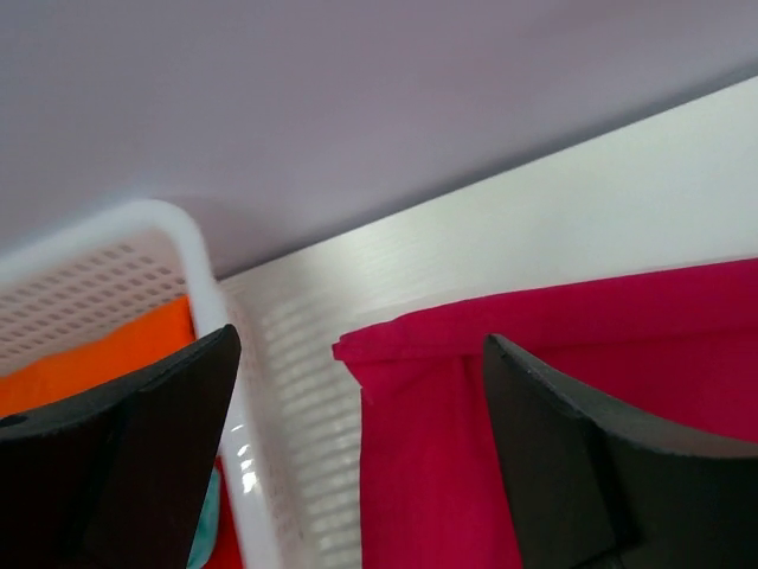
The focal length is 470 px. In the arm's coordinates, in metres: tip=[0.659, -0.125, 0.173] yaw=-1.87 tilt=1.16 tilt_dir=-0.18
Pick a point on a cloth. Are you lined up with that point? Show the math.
Cloth: pixel (665, 340)
Where the gripper would land if lowered vertically: (427, 375)
Offset right in the image ≈ 0.132 m
Offset up in the image ≈ 0.017 m
Image right, in the arm's axes = (cos(yaw), sin(yaw)) = (cos(-1.87), sin(-1.87)) = (-0.295, -0.956)
Image up, in the arm's axes = (-sin(yaw), cos(yaw)) = (0.956, -0.295)
Move = offset right × image right + offset up × image up = 0.132 × (-0.295, -0.956) + 0.017 × (0.956, -0.295) = (-0.023, -0.131) m
New position = tip + move = (0.659, -0.125) + (-0.023, -0.131) = (0.636, -0.256) m
Distance to move = √((-0.023)² + (-0.131)²) = 0.133 m
Lined up (within 0.02 m)? 0.133 ≥ 0.02, so no
